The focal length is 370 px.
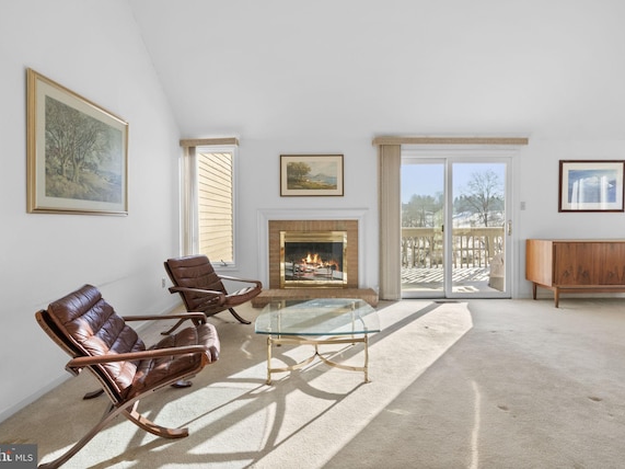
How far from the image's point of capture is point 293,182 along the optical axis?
5066mm

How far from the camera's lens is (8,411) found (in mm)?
2156

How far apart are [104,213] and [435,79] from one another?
3837 millimetres

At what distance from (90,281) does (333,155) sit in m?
3.26

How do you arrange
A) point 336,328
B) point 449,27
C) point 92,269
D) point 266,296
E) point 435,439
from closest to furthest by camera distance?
point 435,439
point 336,328
point 92,269
point 449,27
point 266,296

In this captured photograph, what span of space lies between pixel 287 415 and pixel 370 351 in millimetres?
1198

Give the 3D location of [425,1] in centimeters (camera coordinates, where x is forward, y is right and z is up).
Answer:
(371, 113, 233)

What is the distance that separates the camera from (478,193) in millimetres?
5136

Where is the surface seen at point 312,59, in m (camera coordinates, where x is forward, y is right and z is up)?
(4.24, 0.00, 1.99)

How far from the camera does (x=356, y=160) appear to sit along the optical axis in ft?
16.6

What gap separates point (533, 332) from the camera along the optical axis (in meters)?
3.65

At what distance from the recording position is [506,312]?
440cm

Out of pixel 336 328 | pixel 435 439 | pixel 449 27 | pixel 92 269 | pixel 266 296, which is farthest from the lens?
pixel 266 296

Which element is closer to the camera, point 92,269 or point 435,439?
point 435,439

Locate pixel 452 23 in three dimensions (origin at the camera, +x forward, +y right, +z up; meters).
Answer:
(3.87, 1.46, 2.20)

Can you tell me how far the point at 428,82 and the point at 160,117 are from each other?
323 centimetres

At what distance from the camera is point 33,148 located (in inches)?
93.1

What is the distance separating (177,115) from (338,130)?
2121 millimetres

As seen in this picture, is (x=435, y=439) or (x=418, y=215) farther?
(x=418, y=215)

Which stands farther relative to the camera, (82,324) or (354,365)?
(354,365)

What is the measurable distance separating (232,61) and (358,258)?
9.45ft

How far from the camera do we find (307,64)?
4281 millimetres

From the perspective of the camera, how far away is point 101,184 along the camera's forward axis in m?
3.16
